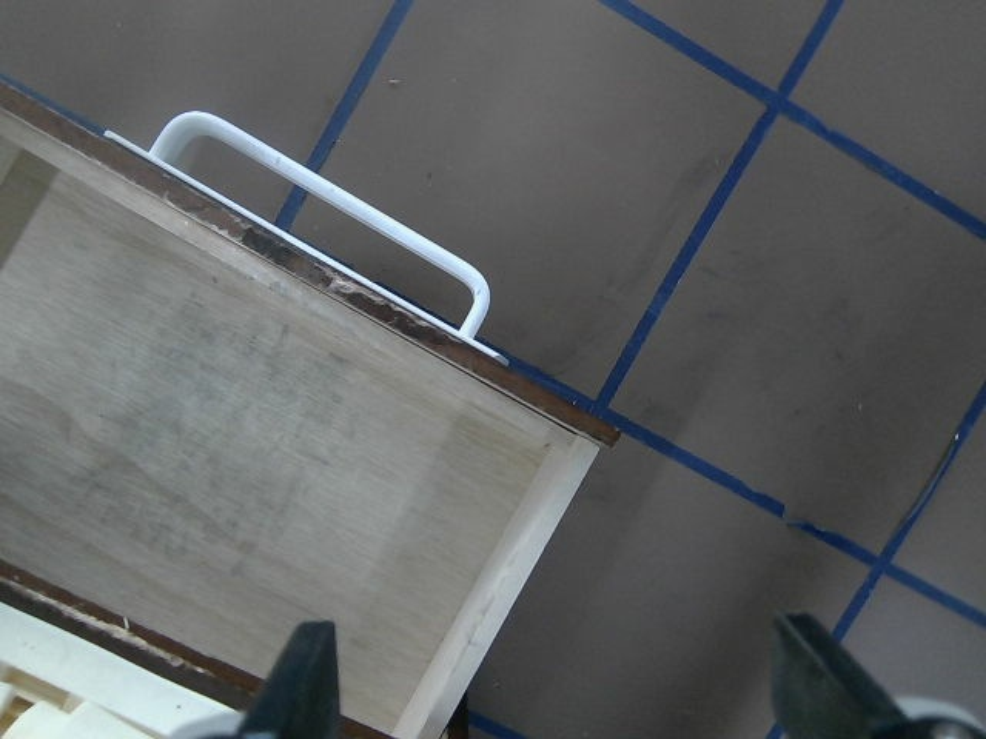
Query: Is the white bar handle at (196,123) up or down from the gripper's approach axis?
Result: Up.
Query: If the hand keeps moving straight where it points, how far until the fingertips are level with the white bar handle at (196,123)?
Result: Approximately 16.8 centimetres.
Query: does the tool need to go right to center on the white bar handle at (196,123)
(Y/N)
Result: N
